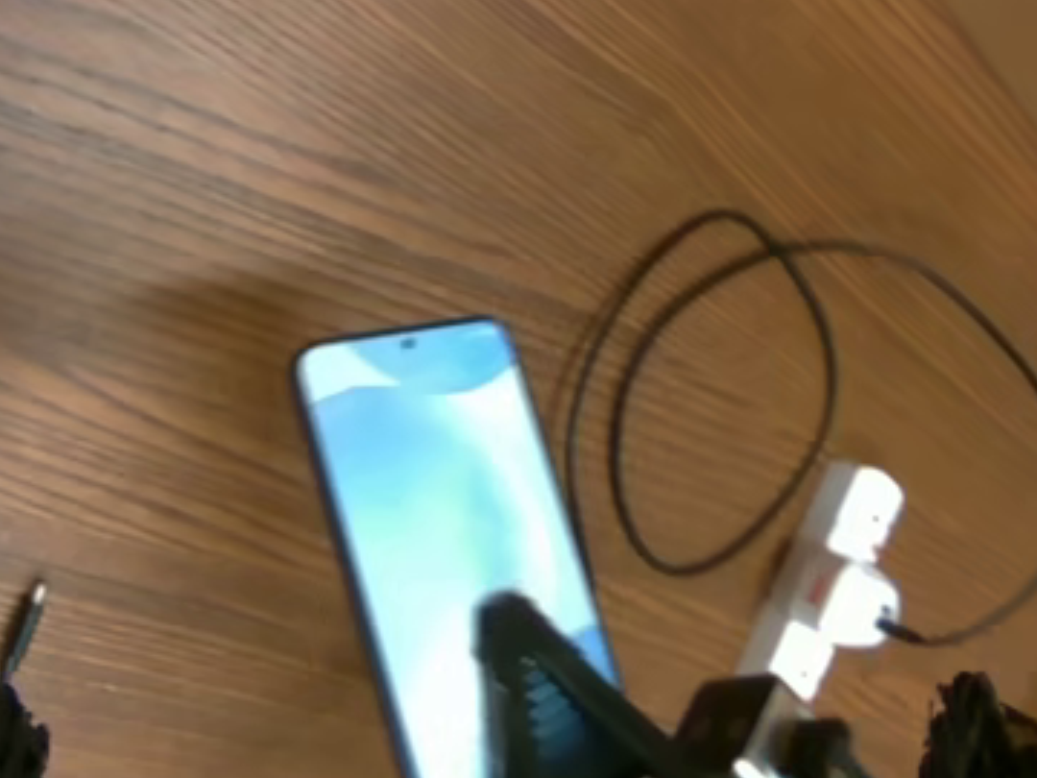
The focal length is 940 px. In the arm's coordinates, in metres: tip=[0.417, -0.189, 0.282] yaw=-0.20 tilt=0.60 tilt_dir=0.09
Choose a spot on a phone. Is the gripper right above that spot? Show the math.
Phone: pixel (430, 459)
Spot straight below the gripper: (37, 298)
Offset right in the picture ≈ 0.080 m
Offset up in the picture ≈ -0.033 m
Picture right, in the arm's axes = (cos(yaw), sin(yaw)) = (cos(-0.20), sin(-0.20)) = (0.980, -0.199)
Picture up, in the arm's axes = (-sin(yaw), cos(yaw)) = (0.199, 0.980)
Move = offset right × picture right + offset up × picture up = 0.080 × (0.980, -0.199) + (-0.033) × (0.199, 0.980) = (0.072, -0.048) m
New position = tip + move = (0.417, -0.189) + (0.072, -0.048) = (0.489, -0.237) m
Distance to move = √(0.072² + (-0.048)²) = 0.087 m
Lined up (within 0.02 m)? 0.087 ≥ 0.02, so no
